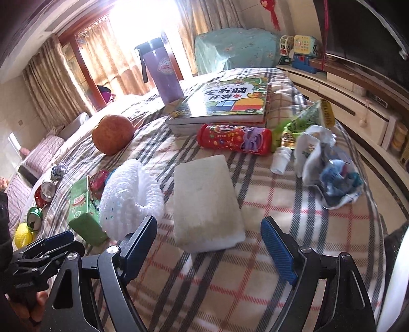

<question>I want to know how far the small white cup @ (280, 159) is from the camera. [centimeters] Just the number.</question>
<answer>14.5</answer>
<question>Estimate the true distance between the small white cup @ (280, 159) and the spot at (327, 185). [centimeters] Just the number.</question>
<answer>6.1</answer>
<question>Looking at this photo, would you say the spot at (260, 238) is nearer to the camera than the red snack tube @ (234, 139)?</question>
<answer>yes</answer>
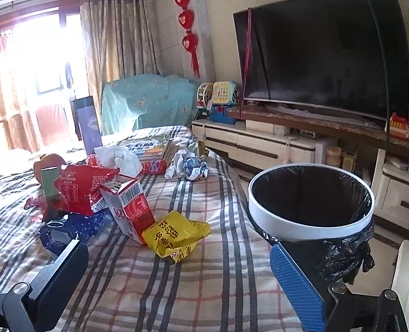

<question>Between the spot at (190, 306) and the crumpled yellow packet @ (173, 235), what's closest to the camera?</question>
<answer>spot at (190, 306)</answer>
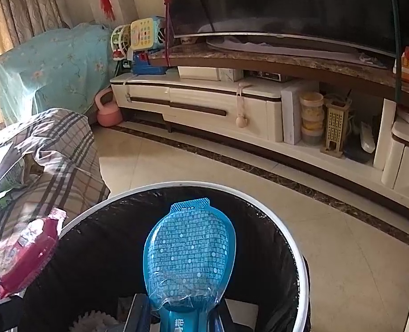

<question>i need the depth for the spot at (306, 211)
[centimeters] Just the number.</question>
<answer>88.4</answer>
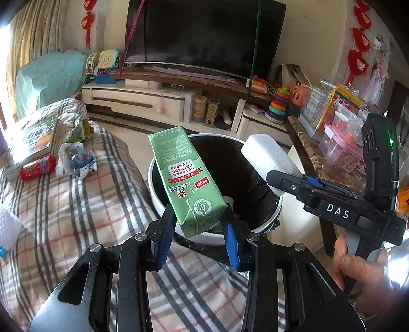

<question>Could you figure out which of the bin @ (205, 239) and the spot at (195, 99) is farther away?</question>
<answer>spot at (195, 99)</answer>
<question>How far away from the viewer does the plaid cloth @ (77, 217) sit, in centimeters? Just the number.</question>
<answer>15.8</answer>
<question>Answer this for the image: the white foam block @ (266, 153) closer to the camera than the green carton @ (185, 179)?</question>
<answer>no</answer>
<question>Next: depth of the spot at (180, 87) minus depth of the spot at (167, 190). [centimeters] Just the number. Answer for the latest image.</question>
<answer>97.2</answer>
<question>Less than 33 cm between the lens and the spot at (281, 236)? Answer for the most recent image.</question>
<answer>no</answer>
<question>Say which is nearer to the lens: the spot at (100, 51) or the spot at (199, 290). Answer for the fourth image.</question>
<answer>spot at (199, 290)</answer>
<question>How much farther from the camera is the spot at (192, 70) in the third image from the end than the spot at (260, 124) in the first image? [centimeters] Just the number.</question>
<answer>191.9</answer>
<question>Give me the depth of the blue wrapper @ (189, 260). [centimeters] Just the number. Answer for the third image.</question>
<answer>11.0</answer>
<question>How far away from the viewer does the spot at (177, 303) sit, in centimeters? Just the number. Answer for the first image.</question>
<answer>9.0</answer>
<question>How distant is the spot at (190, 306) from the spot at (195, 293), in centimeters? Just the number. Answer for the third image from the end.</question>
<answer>1.7</answer>
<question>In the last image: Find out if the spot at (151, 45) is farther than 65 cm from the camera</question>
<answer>yes</answer>
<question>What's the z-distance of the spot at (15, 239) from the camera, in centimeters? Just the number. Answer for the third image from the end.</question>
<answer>24.7</answer>
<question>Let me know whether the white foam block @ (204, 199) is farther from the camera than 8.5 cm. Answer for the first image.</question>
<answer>yes</answer>
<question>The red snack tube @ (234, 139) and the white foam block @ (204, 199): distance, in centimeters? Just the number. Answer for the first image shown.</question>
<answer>8.8</answer>
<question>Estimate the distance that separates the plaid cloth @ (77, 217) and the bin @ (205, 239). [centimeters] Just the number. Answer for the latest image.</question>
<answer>16.9</answer>
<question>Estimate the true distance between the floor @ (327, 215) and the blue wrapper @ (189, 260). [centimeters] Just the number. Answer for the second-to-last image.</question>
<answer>85.8</answer>
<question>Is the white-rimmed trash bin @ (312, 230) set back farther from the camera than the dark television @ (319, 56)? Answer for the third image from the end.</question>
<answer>no</answer>
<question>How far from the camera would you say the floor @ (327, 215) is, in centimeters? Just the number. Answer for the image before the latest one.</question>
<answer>85.0</answer>
